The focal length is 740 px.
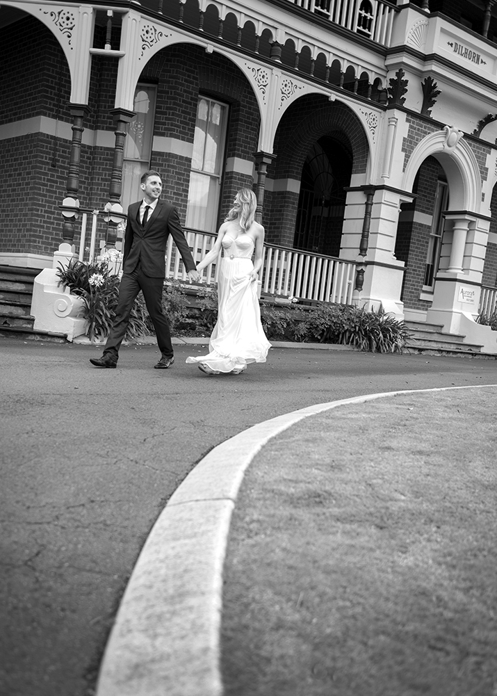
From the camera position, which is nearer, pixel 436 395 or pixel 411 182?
pixel 436 395

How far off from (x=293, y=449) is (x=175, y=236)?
4193 mm

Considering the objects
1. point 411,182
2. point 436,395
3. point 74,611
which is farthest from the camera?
point 411,182

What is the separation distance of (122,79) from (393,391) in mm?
6512

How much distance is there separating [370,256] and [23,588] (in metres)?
13.5

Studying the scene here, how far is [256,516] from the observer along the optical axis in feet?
9.35

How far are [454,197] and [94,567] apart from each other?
16.1 meters

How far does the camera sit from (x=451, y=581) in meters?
2.45

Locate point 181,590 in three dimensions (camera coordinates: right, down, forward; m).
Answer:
(-0.20, 0.72, 2.19)

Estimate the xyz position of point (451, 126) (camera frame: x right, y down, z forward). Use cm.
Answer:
(447, -488, 1623)

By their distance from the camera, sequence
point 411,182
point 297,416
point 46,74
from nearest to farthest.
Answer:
point 297,416 < point 46,74 < point 411,182

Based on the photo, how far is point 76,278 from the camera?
1028 cm

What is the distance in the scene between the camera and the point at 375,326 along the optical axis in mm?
13904

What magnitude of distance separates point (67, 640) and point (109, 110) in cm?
1152

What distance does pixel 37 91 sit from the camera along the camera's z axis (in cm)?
1304

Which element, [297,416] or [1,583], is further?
[297,416]

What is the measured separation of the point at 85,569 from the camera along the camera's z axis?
98.0 inches

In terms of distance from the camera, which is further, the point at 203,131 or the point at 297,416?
the point at 203,131

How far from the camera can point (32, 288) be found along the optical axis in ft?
36.7

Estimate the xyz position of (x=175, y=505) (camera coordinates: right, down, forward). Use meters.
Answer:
(-0.29, 0.64, 2.99)

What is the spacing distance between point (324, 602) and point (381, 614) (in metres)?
0.17

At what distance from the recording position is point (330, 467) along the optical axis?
3678 mm

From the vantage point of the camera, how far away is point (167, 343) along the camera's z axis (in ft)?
26.1
